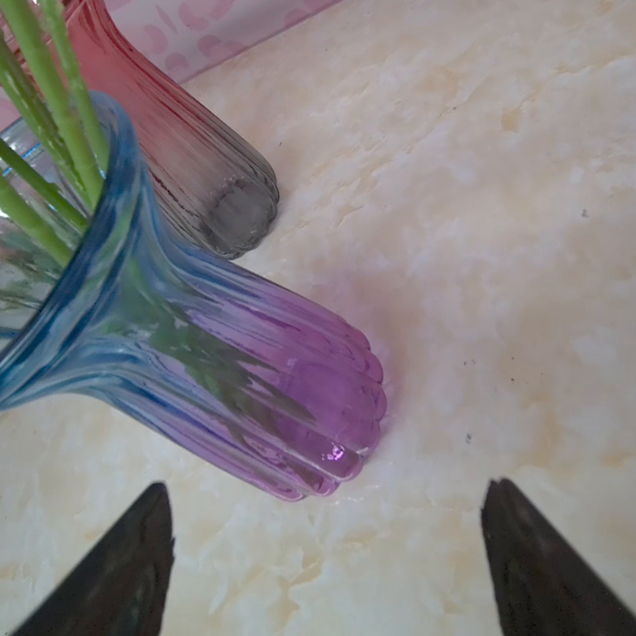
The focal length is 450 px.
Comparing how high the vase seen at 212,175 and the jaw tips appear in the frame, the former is higher.
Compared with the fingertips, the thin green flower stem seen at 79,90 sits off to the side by 5.5 centimetres to the left.
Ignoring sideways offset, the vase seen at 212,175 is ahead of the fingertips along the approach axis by 26.6 centimetres.
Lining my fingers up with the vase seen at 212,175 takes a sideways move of 8.2 centimetres to the left.
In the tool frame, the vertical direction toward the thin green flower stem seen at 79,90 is up.
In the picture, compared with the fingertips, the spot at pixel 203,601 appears lower.
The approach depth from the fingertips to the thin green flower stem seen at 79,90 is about 4.7 centimetres.
